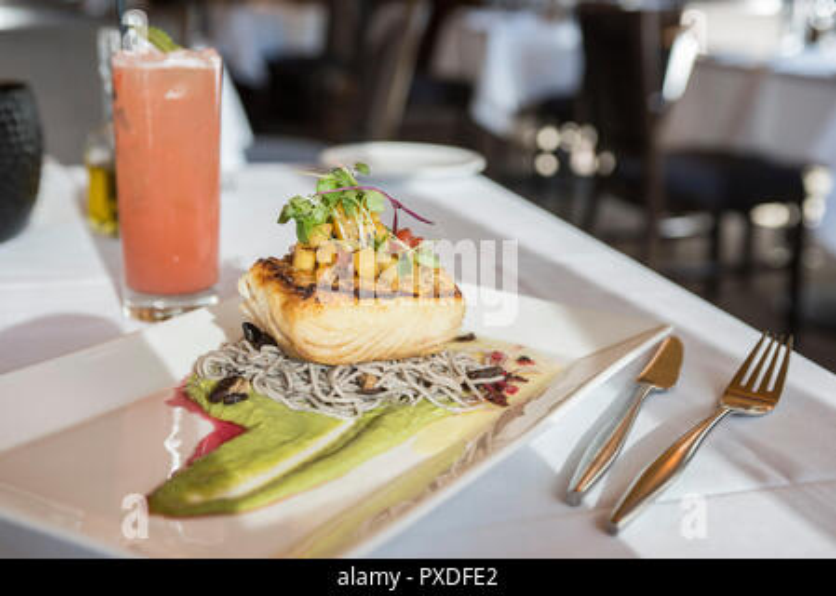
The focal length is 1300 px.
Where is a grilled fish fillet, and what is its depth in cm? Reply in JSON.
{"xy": [345, 317], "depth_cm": 61.4}
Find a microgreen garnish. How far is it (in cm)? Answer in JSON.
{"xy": [339, 200], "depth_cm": 65.3}
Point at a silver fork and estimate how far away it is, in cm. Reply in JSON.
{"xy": [695, 436], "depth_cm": 58.1}
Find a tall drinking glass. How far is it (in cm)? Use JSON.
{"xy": [168, 177], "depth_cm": 73.4}
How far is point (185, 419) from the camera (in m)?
0.59
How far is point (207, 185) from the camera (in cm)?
75.0
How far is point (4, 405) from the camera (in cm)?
57.4
